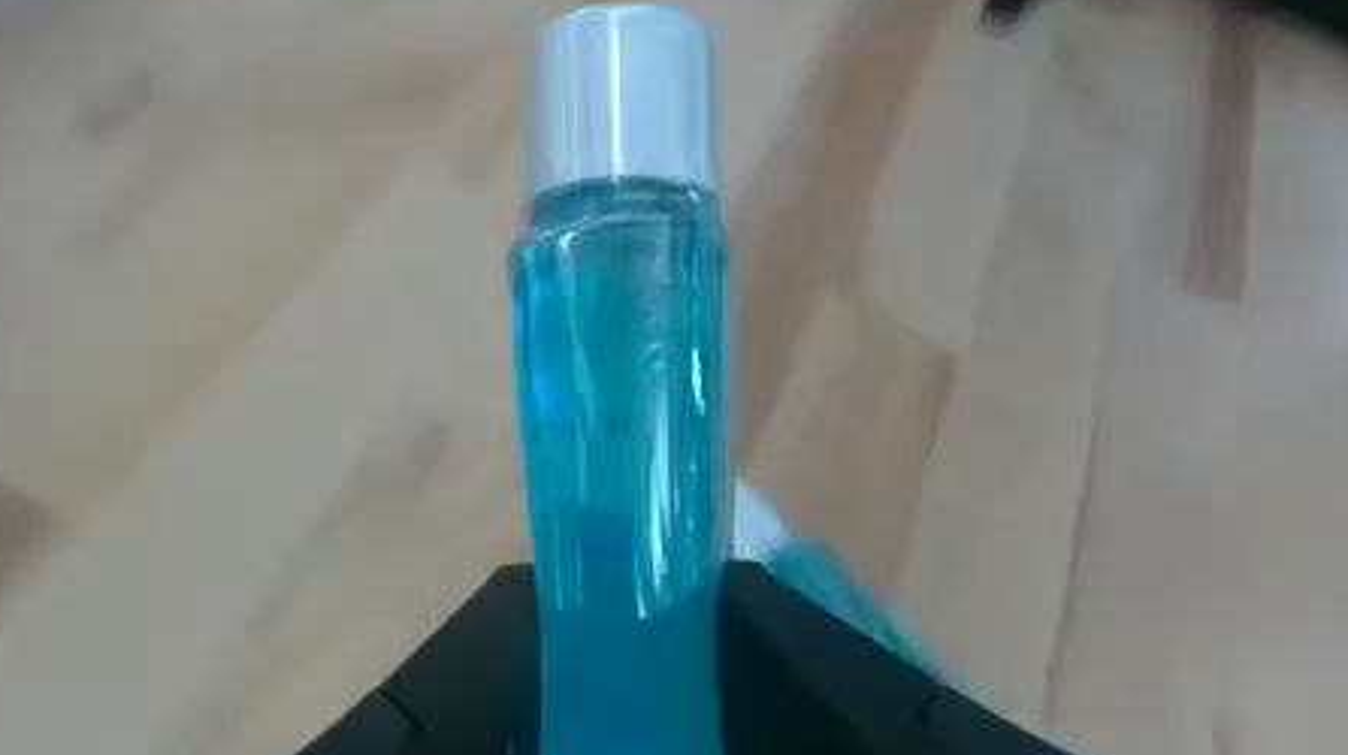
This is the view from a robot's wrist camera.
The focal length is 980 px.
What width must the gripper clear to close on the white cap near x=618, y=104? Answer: 2.1 cm, roughly.
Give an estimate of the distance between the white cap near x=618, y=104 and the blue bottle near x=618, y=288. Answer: Just about 2.1 cm.
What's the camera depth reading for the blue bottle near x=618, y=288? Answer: I'd estimate 10.2 cm.
